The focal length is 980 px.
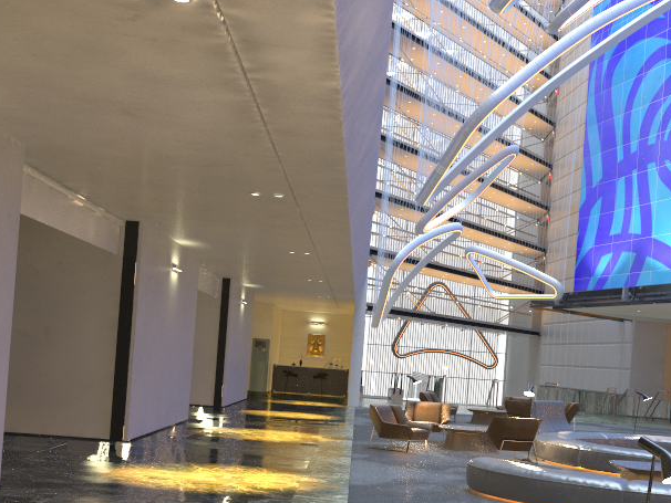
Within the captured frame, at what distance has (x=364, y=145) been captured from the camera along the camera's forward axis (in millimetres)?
10562

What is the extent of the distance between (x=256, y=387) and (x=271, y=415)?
13.8m

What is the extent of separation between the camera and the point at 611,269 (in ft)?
126

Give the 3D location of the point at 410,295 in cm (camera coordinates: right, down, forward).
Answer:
(359, 213, 4700)

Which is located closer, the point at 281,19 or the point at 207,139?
the point at 281,19

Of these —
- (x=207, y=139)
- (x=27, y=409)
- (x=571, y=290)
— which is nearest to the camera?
(x=207, y=139)

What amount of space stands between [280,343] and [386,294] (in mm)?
10356

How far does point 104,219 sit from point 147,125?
19.9 feet

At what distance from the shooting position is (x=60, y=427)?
15.2m

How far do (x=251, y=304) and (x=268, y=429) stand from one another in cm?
1178

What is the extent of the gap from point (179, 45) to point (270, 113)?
1.65 meters

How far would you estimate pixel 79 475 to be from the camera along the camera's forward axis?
11.0 m

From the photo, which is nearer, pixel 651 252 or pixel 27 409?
pixel 27 409

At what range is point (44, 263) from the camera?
15482mm

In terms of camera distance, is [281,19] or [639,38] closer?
[281,19]

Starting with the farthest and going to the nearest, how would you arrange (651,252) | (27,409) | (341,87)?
(651,252), (27,409), (341,87)

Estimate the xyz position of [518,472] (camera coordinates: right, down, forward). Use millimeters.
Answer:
(2091, 2521, 10951)

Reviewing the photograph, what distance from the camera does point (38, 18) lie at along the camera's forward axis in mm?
6153

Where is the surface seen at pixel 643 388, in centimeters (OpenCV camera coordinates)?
(1440, 638, 4491)

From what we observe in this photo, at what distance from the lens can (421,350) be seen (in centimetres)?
5918

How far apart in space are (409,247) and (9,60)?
85.1 ft

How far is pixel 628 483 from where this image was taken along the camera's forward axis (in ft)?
33.8

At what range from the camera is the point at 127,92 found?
7736mm
